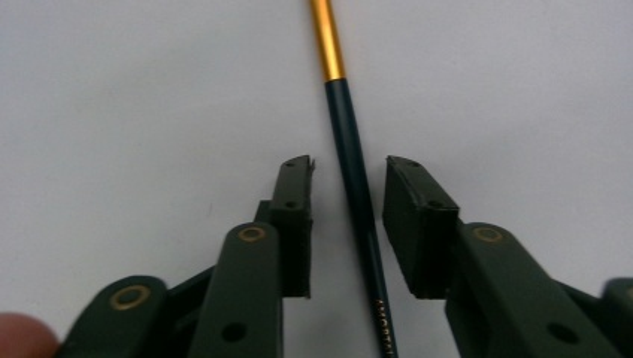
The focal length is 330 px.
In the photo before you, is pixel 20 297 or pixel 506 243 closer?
pixel 506 243

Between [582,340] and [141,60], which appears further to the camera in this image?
[141,60]

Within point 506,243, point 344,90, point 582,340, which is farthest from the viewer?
point 344,90

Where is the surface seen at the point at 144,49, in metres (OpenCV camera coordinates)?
(-0.059, -0.044, 0.110)

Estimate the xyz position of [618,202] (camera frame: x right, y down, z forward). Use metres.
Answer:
(0.102, 0.008, 0.108)

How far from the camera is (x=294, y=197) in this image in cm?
7.7

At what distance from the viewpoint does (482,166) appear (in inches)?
4.28

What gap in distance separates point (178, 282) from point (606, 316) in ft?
0.38

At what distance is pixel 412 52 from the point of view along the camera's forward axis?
4.23 inches

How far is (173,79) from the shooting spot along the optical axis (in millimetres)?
110

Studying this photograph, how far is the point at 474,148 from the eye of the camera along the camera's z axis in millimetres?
108

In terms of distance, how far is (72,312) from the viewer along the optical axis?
0.12 m

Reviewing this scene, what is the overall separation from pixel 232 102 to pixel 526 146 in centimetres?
10.0

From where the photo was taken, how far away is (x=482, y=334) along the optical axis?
0.06m

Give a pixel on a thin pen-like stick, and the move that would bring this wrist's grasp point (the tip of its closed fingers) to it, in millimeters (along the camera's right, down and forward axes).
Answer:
[356, 185], offset (3, 0, -5)

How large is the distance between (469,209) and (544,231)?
0.03m

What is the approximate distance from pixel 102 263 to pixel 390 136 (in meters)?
0.11

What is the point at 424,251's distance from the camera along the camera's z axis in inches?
2.86
